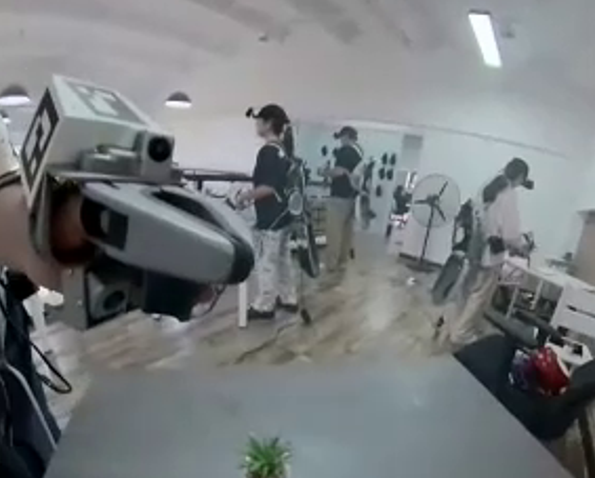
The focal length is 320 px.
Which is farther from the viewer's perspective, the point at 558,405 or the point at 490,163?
the point at 490,163

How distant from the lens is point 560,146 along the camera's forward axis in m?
3.520

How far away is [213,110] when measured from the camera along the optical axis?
242.71 inches

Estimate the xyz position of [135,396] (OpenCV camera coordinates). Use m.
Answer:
(-0.293, 0.250, 0.495)

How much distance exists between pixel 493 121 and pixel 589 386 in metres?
4.342

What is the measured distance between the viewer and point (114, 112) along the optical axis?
22.9 centimetres

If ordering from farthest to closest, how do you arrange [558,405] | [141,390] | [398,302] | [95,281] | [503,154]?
[503,154], [398,302], [558,405], [141,390], [95,281]

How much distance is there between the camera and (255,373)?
22.99 inches

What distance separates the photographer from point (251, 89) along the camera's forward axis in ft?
18.831

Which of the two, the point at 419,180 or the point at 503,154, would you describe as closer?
the point at 503,154

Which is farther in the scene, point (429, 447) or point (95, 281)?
point (429, 447)

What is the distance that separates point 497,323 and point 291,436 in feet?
3.134

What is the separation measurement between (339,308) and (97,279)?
2815 millimetres

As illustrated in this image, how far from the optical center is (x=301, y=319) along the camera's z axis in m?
2.615

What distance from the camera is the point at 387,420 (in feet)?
1.496

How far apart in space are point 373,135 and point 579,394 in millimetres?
4876

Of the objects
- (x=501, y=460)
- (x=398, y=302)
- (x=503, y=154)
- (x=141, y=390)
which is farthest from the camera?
(x=503, y=154)

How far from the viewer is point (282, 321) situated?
254.4cm

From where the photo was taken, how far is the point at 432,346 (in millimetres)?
2281

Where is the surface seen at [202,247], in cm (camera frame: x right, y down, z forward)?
(-4.7, 0.3, 16.4)

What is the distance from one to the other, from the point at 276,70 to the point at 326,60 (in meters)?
0.857

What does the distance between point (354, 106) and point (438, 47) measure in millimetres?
1550

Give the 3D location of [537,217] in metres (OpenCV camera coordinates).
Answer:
(3.261, -0.492, 3.741)
